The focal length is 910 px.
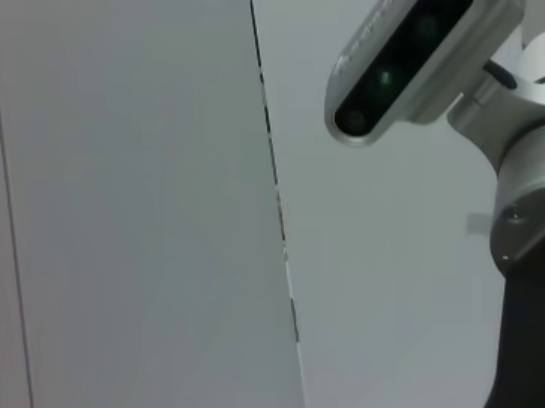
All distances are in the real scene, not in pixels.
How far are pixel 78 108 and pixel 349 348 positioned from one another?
0.429 m

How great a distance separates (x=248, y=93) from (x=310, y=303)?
0.241 m

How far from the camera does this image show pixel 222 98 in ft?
3.068

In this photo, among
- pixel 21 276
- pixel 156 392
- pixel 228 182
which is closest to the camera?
pixel 21 276

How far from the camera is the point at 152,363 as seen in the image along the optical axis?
790 millimetres

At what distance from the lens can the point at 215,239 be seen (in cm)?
89.8

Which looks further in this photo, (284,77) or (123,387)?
(284,77)

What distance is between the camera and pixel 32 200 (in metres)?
0.671

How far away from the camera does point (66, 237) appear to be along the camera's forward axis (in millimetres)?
702

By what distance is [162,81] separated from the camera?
0.839 m

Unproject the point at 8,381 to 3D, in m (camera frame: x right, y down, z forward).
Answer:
(-0.183, 0.123, 0.637)

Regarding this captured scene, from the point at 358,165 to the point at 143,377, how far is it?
0.340 meters

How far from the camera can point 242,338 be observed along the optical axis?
3.047ft

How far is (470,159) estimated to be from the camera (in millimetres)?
924

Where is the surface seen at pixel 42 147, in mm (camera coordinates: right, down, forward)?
(-174, -43, 686)

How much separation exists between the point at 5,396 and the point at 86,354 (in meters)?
0.091

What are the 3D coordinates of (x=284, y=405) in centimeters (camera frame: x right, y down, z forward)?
(1.2, 21.6, 99.4)

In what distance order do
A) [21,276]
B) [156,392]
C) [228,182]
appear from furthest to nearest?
[228,182], [156,392], [21,276]

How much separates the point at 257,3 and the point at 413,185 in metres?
0.268

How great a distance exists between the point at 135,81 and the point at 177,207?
0.408 ft

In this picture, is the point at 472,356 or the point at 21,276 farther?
the point at 472,356

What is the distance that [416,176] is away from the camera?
3.115 ft

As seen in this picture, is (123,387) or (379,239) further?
(379,239)
